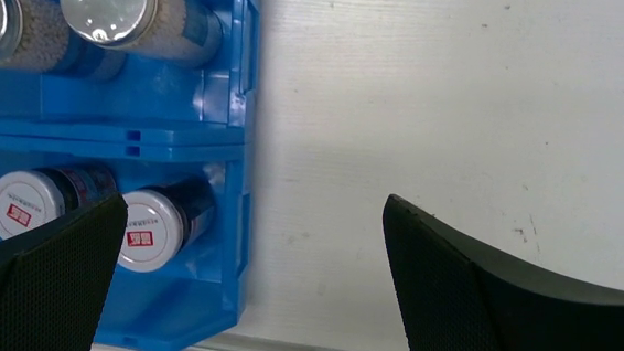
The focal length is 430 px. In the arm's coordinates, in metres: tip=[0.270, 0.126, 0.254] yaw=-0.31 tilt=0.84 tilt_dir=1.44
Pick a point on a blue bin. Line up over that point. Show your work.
Blue bin: at (162, 310)
Where the gripper would land: (316, 155)
Error right in the picture ≈ -0.118 m
Error up in the picture ≈ -0.126 m
Picture right, in the arm's axes = (cos(yaw), sin(yaw)) = (cos(-0.31), sin(-0.31)) = (0.952, -0.305)
Picture up, in the arm's axes = (-sin(yaw), cos(yaw)) = (0.305, 0.952)
Move = error right × picture right + error up × picture up = -0.118 × (0.952, -0.305) + (-0.126) × (0.305, 0.952) = (-0.151, -0.084) m
Target = tip + move = (0.270, 0.126) + (-0.151, -0.084) = (0.119, 0.042) m
Length of the move = √((-0.151)² + (-0.084)²) = 0.173 m
Lined up already (within 0.02 m)? 0.173 ≥ 0.02, so no
